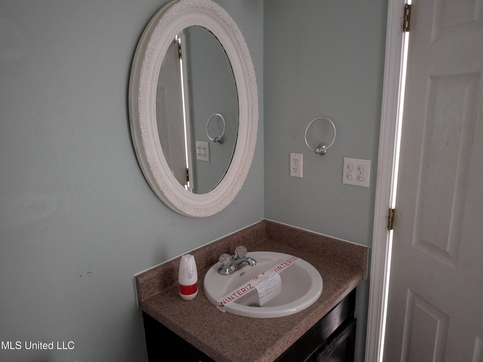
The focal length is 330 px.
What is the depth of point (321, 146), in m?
1.430
